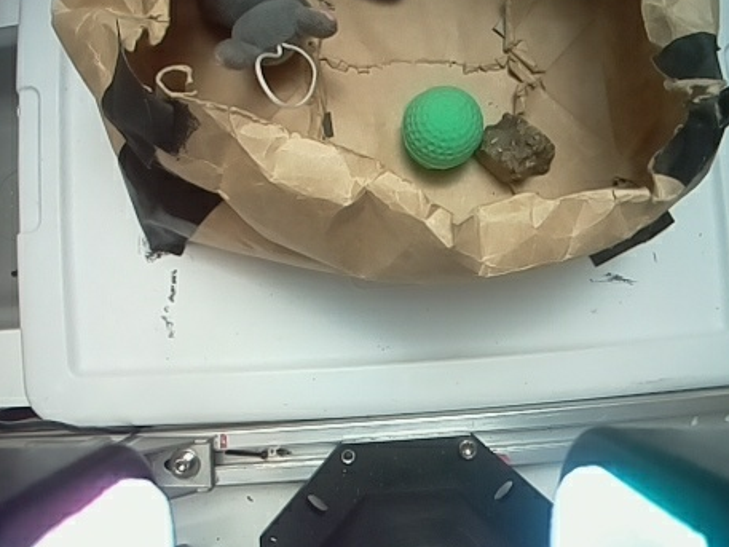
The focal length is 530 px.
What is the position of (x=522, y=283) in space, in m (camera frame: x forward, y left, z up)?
(0.301, -0.090, -0.005)

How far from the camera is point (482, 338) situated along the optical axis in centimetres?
29.9

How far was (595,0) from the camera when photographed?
28.6 centimetres

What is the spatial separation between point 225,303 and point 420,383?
11.9 centimetres

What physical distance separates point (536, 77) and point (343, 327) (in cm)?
17.4

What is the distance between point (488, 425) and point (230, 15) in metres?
0.263

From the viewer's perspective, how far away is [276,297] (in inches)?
11.70

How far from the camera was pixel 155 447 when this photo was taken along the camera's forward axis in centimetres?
29.2

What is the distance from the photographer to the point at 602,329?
0.990 feet

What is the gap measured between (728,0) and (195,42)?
32.1cm

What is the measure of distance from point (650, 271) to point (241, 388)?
0.802 ft

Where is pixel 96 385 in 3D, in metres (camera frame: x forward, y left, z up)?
(0.291, 0.154, -0.064)

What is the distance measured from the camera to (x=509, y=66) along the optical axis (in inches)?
11.49

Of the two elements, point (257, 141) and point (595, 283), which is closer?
point (257, 141)

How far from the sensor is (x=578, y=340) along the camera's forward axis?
11.84 inches

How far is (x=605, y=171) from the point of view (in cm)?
28.3

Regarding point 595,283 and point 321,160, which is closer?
point 321,160

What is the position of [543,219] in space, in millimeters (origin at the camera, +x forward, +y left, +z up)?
(199, -67, 20)

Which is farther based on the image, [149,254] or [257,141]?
[149,254]

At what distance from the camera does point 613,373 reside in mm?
299

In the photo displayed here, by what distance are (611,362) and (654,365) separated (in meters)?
0.026
